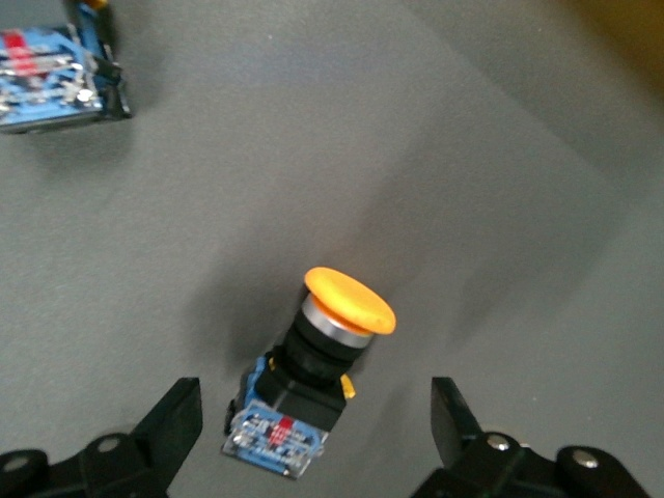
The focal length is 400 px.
Please tell me the depth of the surface at 291,284 as seen from the camera. Reply in plain English.
The camera's distance to the surface at 291,284 comes out to 166 millimetres.
Can you tell me whether the surface at 16,261 or the surface at 632,65 is closer to the camera? Reply in plain English.
From the camera's viewpoint, the closer of the surface at 16,261 and the surface at 632,65 is the surface at 16,261.
How much distance separates the camera from the surface at 60,440? Reply in plain English.
The z-distance from the camera to the surface at 60,440 is 161 millimetres.
I'd like the distance from the camera to the yellow button at 312,367. Reply in plain English.
The image puts the yellow button at 312,367 at a depth of 146 millimetres.
What is the distance between the camera and the surface at 531,381? Reply in plain English.
The image puts the surface at 531,381 at a depth of 198 millimetres.
Compute the depth of the surface at 398,279 in camera coordinates. Reply in plain English.
The surface at 398,279 appears at a camera distance of 174 millimetres.
distance camera the surface at 637,137
Reply in plain English.
The image puts the surface at 637,137 at a depth of 181 millimetres.
